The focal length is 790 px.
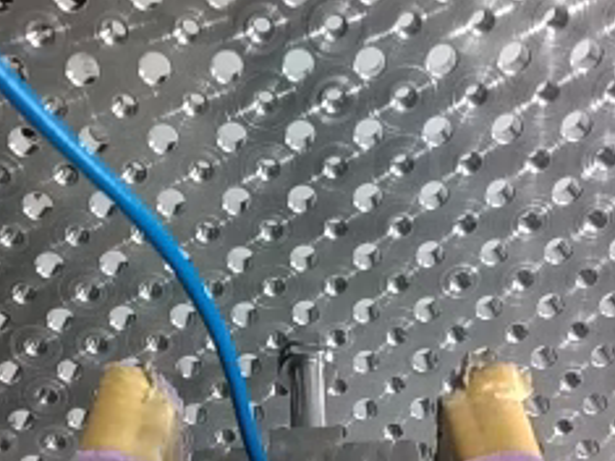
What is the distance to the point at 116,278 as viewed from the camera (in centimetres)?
24.9

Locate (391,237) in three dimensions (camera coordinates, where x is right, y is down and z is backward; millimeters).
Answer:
(26, 2, -245)

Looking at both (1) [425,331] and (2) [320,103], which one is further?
(1) [425,331]

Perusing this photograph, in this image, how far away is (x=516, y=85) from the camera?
227 mm

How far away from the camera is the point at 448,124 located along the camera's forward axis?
0.231m

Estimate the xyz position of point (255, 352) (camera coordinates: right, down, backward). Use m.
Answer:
(-0.018, 0.041, -0.262)

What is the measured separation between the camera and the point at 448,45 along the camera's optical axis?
0.727ft

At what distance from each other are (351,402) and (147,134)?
0.376ft

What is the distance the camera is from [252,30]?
0.717ft

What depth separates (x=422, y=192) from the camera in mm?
241

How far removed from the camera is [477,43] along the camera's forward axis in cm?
22.2

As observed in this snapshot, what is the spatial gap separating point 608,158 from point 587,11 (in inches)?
1.72

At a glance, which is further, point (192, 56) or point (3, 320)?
point (3, 320)

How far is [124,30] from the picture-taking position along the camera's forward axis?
0.219 m

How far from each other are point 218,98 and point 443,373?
11.9cm

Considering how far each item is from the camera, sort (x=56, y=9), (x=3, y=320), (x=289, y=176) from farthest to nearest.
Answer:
(x=3, y=320), (x=289, y=176), (x=56, y=9)

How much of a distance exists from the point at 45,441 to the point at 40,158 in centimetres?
10.6

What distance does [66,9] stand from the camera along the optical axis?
0.216 meters

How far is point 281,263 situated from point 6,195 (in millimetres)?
85

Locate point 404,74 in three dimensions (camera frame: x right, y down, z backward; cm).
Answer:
(2.7, -4.4, -22.5)

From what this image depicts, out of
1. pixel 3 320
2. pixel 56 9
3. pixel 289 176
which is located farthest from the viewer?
pixel 3 320
